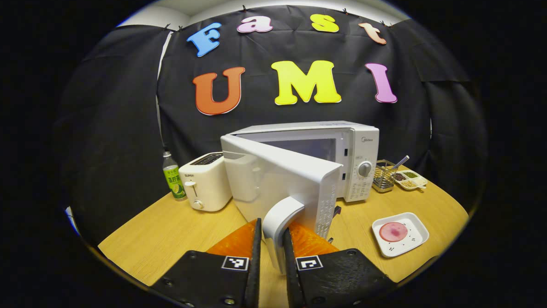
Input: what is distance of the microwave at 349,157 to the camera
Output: 336 millimeters
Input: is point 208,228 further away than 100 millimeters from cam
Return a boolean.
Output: True
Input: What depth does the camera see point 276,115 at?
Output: 688 millimeters
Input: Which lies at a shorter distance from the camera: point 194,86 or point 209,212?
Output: Point 209,212
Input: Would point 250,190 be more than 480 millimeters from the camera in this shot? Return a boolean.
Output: False
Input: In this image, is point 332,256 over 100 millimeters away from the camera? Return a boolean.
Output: False
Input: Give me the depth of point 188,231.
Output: 283 millimeters
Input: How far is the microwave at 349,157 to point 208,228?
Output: 413 millimeters
